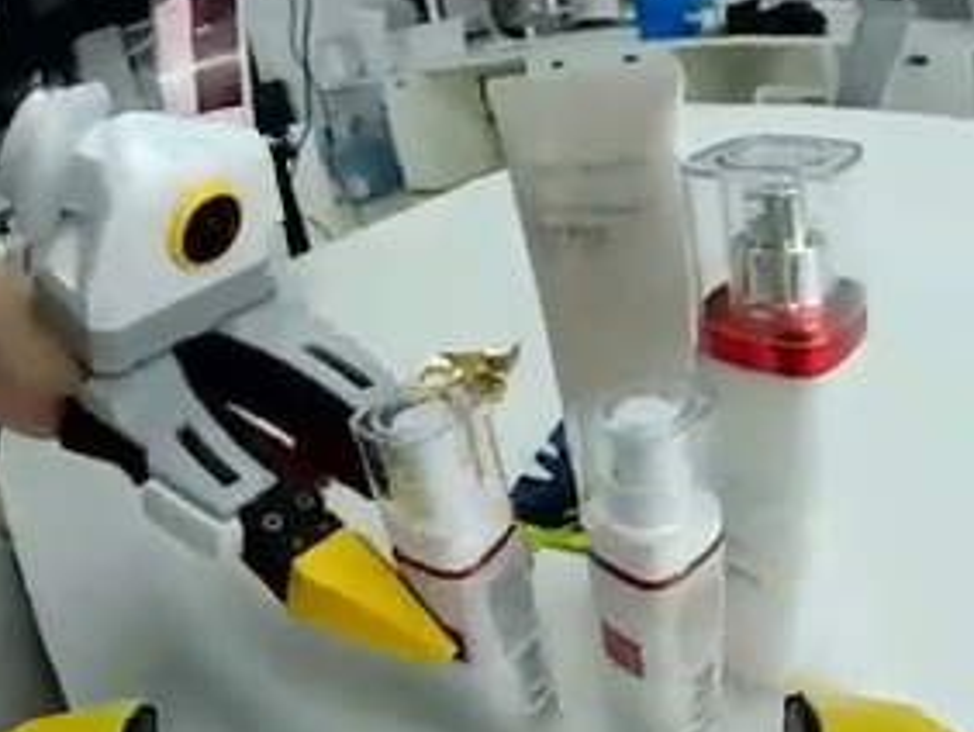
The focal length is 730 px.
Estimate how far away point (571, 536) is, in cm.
30.4
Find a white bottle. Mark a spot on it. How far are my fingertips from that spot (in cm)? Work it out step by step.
Where the fingertips would meet: at (530, 687), depth ≈ 12.8 cm
White bottle: at (654, 509), depth ≈ 15.7 cm
Forward = object depth - fingertip depth = 15.7 - 12.8 = 2.9 cm
Right of the fingertips ≈ 2.9 cm
Down from the fingertips ≈ -2.9 cm
Straight-line distance = sqrt(forward^2 + right^2 + down^2) = sqrt(2.9^2 + 2.9^2 + (-2.9)^2) = 5.0 cm
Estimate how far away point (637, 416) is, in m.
0.156
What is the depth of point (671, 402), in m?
0.155
